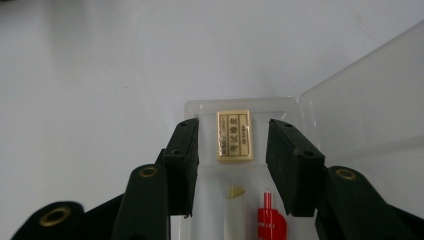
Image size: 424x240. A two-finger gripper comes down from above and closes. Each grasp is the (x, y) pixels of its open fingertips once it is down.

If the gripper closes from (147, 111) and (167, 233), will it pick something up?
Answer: No

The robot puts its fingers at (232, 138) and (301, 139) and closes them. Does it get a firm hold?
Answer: No

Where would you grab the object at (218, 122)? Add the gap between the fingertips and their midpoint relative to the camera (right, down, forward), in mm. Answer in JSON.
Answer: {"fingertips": [[201, 140], [268, 139]], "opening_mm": 46, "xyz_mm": [15, 14, 147]}

